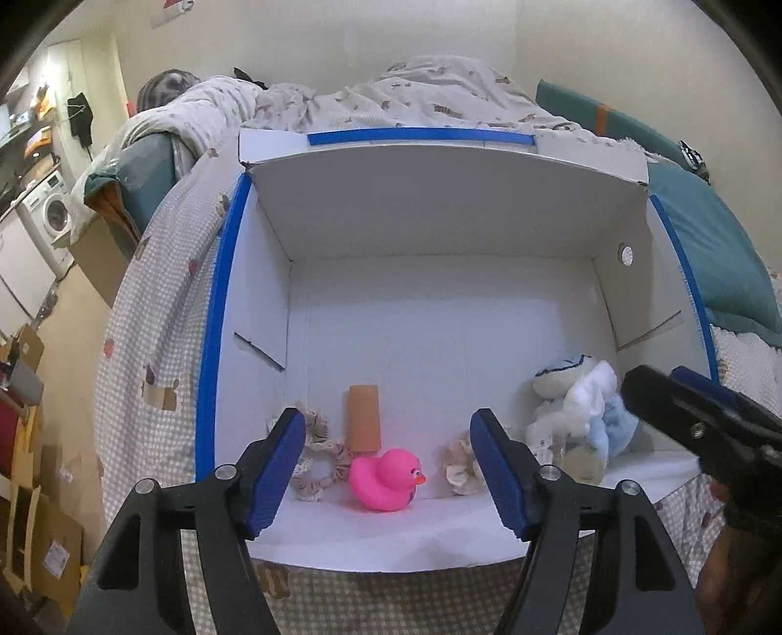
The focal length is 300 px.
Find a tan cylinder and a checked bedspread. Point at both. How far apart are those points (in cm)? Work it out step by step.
Tan cylinder: pixel (364, 415), depth ≈ 22.0 cm
Checked bedspread: pixel (162, 352), depth ≈ 26.1 cm
Gap in the image plane ≈ 23.2 cm
Depth gap = 26.1 − 22.0 = 4.1 cm
Straight-line distance = √(gap in the image plane² + depth gap²) = √(23.2² + 4.1²) = 23.6 cm
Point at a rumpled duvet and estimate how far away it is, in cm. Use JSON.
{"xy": [391, 98], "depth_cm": 80.5}
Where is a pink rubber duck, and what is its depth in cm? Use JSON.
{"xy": [386, 481], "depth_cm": 17.5}
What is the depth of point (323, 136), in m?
0.354
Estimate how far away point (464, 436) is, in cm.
22.0
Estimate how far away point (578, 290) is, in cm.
26.4
